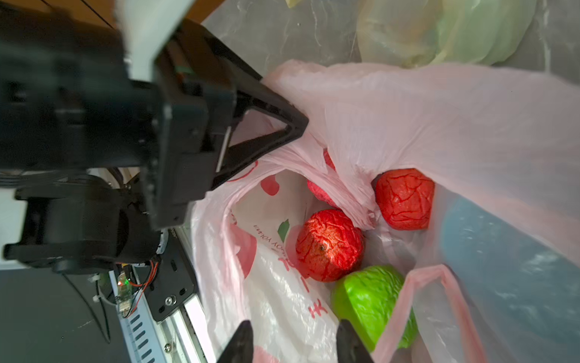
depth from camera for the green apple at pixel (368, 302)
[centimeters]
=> approx. 20.5 cm
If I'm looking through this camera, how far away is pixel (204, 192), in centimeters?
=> approx. 12.9 cm
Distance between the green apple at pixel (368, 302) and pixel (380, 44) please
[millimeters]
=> approx. 247 mm
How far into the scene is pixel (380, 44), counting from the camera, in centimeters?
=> approx. 28.1 cm
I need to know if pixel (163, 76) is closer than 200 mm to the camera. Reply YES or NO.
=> YES
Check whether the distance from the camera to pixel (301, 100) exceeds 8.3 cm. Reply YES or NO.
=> YES
